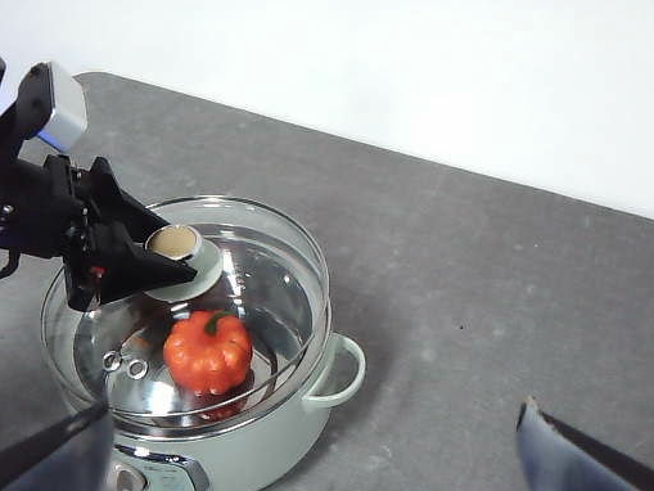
Q1. Sweeping a vertical line from the image's left edge toward its right, would it reach the lid at <262, 270> before the knob at <125, 478>?
A1. No.

Q2. Nudging the knob at <125, 478> sideways with fingers on its right side in the camera's view: toward the gripper or away from the gripper?
A2. Away from the gripper.

